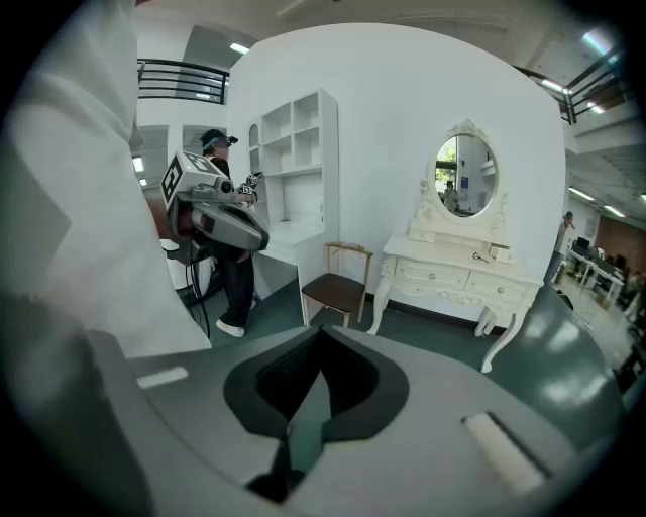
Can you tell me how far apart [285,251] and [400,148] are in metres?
1.16

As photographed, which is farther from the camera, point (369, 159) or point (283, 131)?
point (283, 131)

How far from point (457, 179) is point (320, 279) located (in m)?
1.29

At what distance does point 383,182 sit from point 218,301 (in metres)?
2.25

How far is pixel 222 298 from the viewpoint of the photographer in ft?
5.72

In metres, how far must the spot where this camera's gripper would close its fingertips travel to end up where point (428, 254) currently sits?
0.88

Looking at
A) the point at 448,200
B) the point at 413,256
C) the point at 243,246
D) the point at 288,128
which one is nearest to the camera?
the point at 243,246

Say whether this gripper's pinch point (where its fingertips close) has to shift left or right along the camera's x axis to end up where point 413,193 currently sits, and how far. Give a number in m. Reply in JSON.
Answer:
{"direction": "right", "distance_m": 0.679}

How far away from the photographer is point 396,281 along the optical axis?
0.87m

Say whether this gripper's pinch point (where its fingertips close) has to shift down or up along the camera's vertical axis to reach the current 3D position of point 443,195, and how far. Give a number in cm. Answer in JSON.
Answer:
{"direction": "up", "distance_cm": 49.3}

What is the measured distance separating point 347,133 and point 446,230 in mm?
1103

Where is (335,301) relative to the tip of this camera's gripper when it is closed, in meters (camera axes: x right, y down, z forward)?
(0.082, 0.245, 0.888)

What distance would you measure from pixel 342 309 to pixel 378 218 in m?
0.80

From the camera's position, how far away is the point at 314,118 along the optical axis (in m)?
1.11

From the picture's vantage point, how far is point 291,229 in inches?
52.48

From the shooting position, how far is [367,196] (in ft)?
3.97

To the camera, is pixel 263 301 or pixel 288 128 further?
pixel 263 301

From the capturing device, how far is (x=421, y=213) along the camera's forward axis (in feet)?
3.23

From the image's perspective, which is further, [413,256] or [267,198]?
[267,198]

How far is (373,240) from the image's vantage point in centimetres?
132.0

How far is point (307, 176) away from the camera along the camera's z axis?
1.39 metres

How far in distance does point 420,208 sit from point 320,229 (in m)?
0.80

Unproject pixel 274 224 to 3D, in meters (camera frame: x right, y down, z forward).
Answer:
(-0.540, -0.345, 1.570)

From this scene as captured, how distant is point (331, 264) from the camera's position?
1315 mm

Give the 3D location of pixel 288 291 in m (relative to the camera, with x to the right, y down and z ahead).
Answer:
(-0.447, 0.426, 1.829)

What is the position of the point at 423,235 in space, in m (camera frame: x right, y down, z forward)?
(0.680, -0.145, 0.937)

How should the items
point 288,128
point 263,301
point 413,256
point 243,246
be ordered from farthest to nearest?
point 263,301, point 288,128, point 413,256, point 243,246
